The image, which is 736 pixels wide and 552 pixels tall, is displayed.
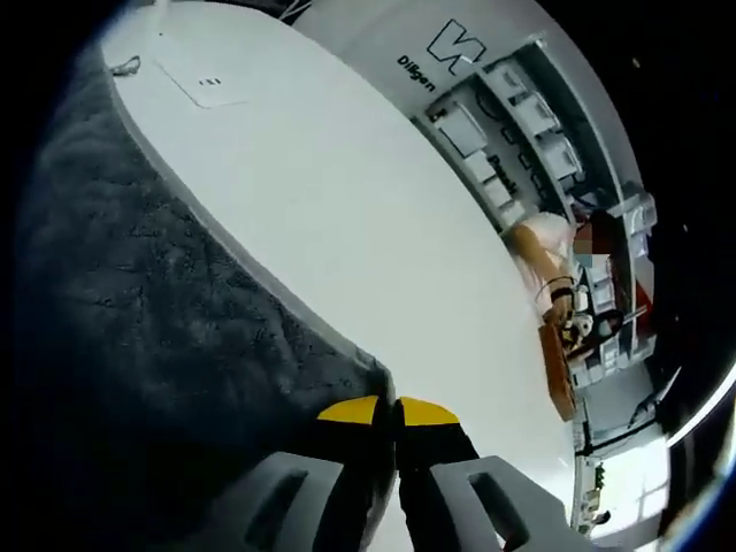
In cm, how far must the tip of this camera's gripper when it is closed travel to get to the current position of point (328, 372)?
4.6

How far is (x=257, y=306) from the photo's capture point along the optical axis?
0.301 feet

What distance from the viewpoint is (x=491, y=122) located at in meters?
1.683

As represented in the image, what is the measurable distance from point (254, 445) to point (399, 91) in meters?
2.486

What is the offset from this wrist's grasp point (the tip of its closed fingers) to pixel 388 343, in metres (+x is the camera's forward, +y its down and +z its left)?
(0.019, -0.020, 0.007)

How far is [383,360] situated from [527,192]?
8.439 feet

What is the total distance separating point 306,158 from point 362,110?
25.0cm

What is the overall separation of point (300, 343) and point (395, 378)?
64 mm

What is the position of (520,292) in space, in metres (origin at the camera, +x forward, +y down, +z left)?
(0.616, 0.019, -0.397)

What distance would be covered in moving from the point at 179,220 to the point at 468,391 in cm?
23.6

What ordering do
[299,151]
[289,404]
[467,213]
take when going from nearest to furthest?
1. [289,404]
2. [299,151]
3. [467,213]

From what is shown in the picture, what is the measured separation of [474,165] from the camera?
5.390 ft

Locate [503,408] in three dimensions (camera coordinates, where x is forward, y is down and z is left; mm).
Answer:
(234, 145, -143)

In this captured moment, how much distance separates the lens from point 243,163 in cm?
11.7

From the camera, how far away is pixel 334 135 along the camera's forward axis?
0.214 metres

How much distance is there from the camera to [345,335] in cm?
12.5

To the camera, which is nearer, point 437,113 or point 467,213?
point 467,213

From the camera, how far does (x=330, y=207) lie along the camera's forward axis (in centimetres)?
16.1

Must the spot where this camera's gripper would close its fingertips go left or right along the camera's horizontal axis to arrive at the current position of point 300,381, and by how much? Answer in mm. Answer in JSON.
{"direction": "left", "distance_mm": 45}

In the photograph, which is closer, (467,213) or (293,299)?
(293,299)

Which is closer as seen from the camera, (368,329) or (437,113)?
(368,329)

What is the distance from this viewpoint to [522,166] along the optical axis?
1.854 m

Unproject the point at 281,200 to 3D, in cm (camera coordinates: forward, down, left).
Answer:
(13.0, -5.1, 6.0)

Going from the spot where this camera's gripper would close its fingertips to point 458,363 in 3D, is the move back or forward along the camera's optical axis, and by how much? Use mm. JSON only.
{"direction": "forward", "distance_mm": 69}

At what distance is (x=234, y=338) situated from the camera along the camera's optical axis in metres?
0.078

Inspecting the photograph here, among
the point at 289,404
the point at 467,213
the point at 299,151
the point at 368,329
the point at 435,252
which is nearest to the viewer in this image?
the point at 289,404

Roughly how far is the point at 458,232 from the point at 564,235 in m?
0.839
